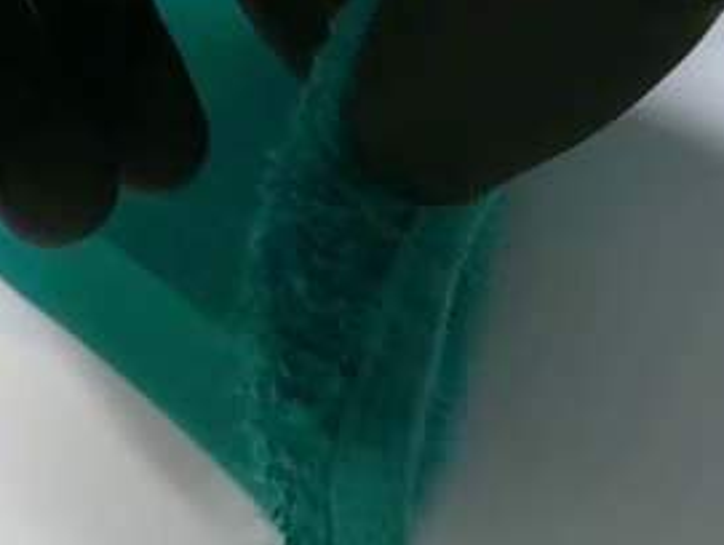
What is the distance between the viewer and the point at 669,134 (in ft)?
0.590

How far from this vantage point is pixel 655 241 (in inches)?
6.97

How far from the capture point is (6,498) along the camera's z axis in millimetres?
219

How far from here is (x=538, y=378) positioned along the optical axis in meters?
0.179

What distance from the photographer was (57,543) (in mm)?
211

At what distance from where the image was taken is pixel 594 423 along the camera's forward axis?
0.174 metres

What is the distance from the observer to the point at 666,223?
177 millimetres
